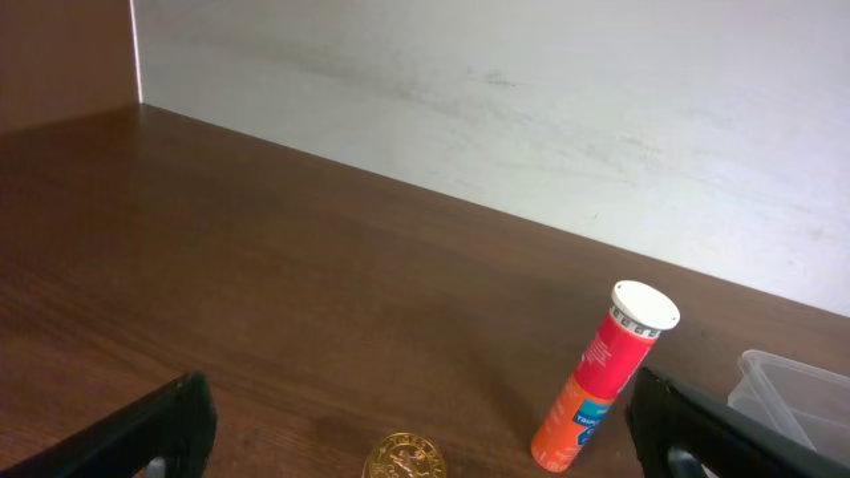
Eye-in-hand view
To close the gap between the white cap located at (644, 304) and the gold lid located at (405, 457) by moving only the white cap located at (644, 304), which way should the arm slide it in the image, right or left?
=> Left.
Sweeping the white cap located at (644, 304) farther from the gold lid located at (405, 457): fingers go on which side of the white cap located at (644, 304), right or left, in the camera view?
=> Left.
